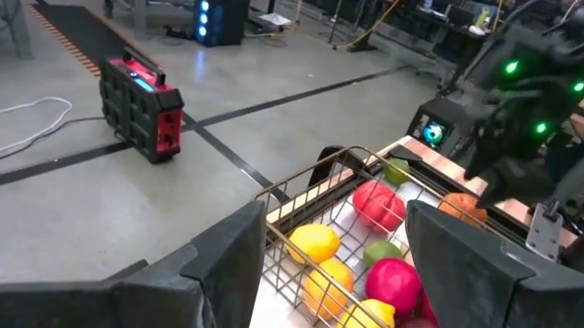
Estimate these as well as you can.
Aligning the TCP with the green lime at (x=380, y=251) requires a shift to the right.
The gripper's vertical error to the green lime at (x=380, y=251), expressed in its own frame, is 20.5 cm down.
The depth of the green lime at (x=380, y=251) is 43.2 cm.
